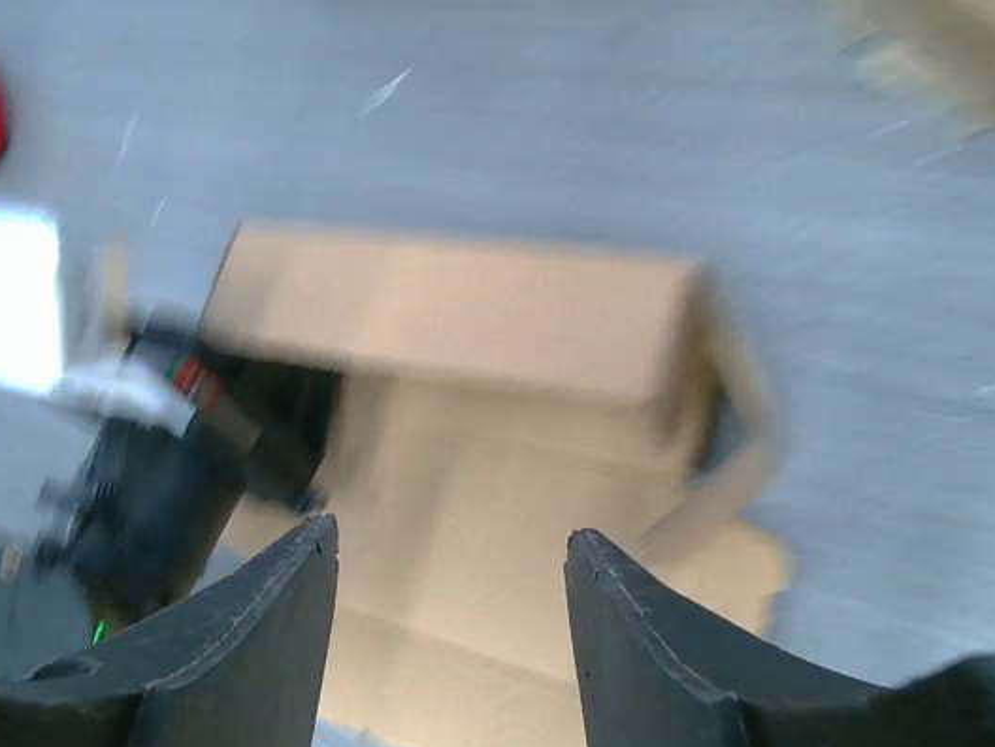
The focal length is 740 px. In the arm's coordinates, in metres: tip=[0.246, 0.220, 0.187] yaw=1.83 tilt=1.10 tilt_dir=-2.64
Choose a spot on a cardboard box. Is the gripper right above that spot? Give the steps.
Cardboard box: pixel (524, 406)
Going straight down, the gripper lands at: (632, 559)
Offset right in the picture ≈ -0.044 m
Offset up in the picture ≈ 0.068 m
Picture right, in the arm's axes = (cos(yaw), sin(yaw)) = (cos(1.83), sin(1.83)) = (-0.256, 0.967)
Picture up, in the arm's axes = (-sin(yaw), cos(yaw)) = (-0.967, -0.256)
Move = offset right × picture right + offset up × picture up = -0.044 × (-0.256, 0.967) + 0.068 × (-0.967, -0.256) = (-0.054, -0.060) m
Goal = tip + move = (0.246, 0.220) + (-0.054, -0.060) = (0.192, 0.160) m
Length of the move = √((-0.054)² + (-0.060)²) = 0.081 m
Lined up (within 0.02 m)? 0.081 ≥ 0.02, so no
